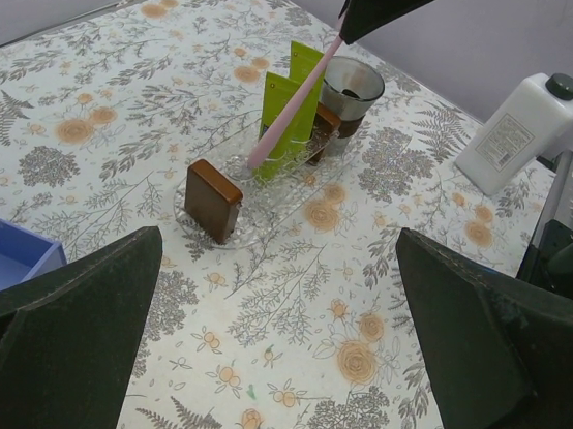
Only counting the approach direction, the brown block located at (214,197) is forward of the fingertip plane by 161 mm.
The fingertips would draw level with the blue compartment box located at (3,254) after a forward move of 108 mm.
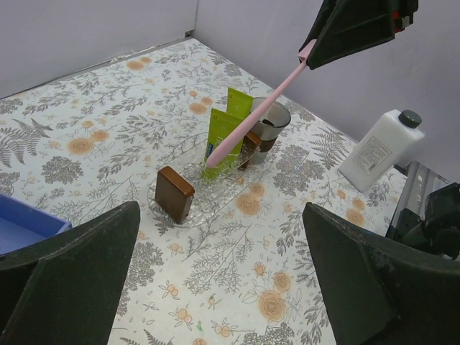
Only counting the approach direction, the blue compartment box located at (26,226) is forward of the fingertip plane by 103 mm.
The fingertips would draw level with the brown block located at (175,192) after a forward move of 155 mm.
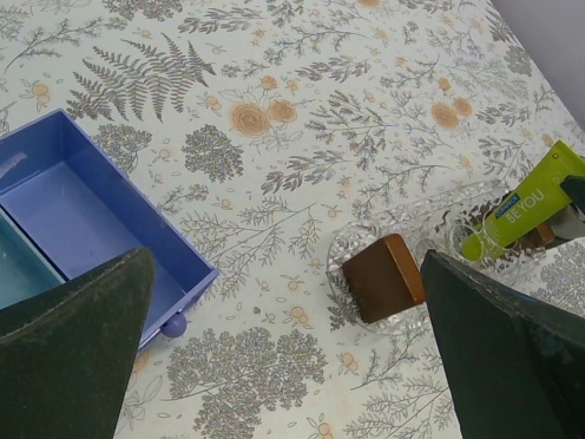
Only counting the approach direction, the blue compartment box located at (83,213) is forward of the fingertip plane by 150 mm.
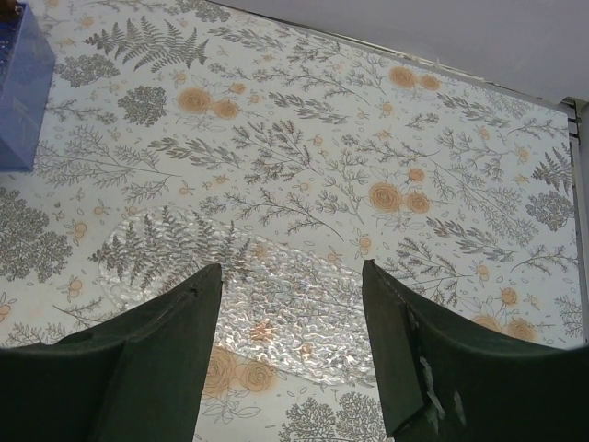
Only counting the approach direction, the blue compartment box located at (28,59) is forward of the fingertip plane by 295 mm.
